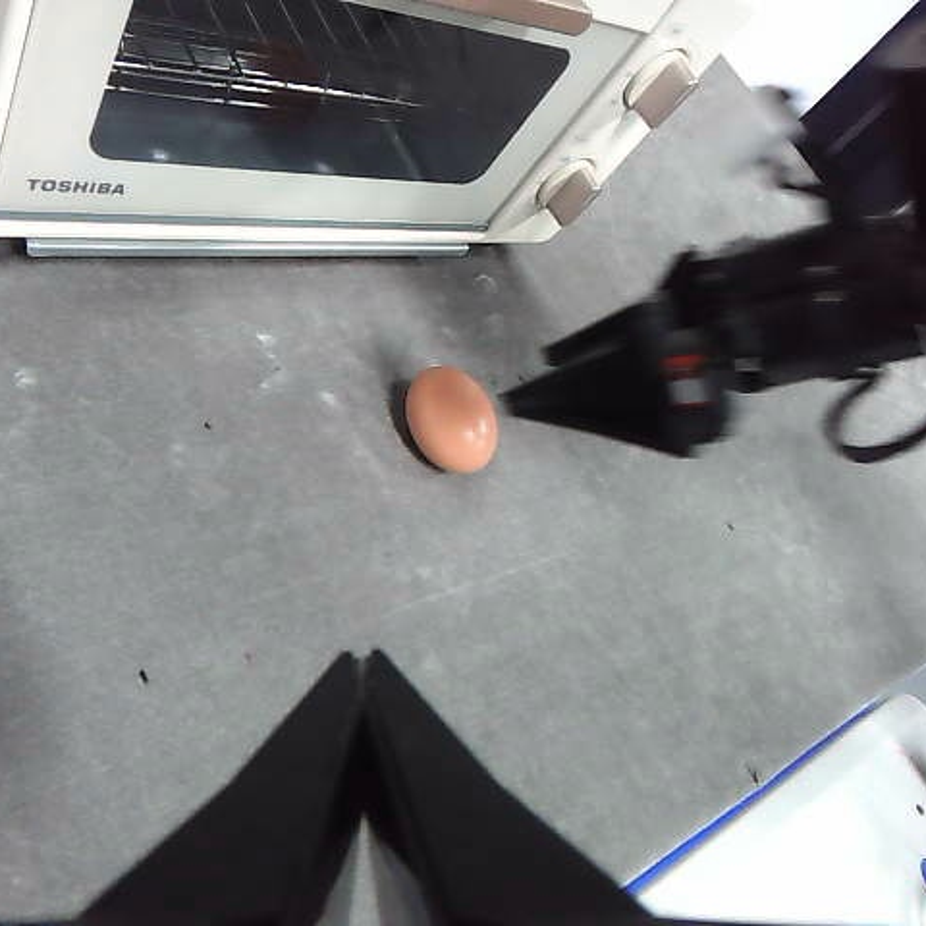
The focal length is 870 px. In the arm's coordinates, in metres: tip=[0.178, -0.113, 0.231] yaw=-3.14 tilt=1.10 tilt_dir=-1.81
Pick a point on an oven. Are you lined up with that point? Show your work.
Oven: pixel (24, 116)
Going straight down, the gripper lands: below the picture
Error right in the picture ≈ -0.091 m
Error up in the picture ≈ 0.250 m
Picture right, in the arm's axes = (cos(yaw), sin(yaw)) = (cos(-3.14), sin(-3.14)) = (-1.000, -0.002)
Picture up, in the arm's axes = (-sin(yaw), cos(yaw)) = (0.002, -1.000)
Move = error right · picture right + error up · picture up = -0.091 · (-1.000, -0.002) + 0.250 · (0.002, -1.000) = (0.091, -0.250) m
Goal = tip + move = (0.178, -0.113) + (0.091, -0.250) = (0.269, -0.363) m
Distance to move = √(0.091² + (-0.250)²) = 0.266 m
Lined up (within 0.02 m)? 0.266 ≥ 0.02, so no
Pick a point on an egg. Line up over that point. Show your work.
Egg: pixel (450, 417)
Going straight down, the gripper lands: below the picture
Error right in the picture ≈ 0.132 m
Error up in the picture ≈ 0.249 m
Picture right, in the arm's axes = (cos(yaw), sin(yaw)) = (cos(-3.14), sin(-3.14)) = (-1.000, -0.002)
Picture up, in the arm's axes = (-sin(yaw), cos(yaw)) = (0.002, -1.000)
Move = error right · picture right + error up · picture up = 0.132 · (-1.000, -0.002) + 0.249 · (0.002, -1.000) = (-0.132, -0.249) m
Goal = tip + move = (0.178, -0.113) + (-0.132, -0.249) = (0.046, -0.362) m
Distance to move = √((-0.132)² + (-0.249)²) = 0.282 m
Lined up already (within 0.02 m)? 0.282 ≥ 0.02, so no
